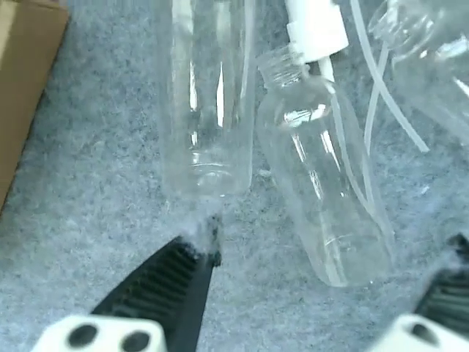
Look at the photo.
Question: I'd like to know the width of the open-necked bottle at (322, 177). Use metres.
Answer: 0.049 m

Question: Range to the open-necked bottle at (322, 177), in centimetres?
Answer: 17.3 cm

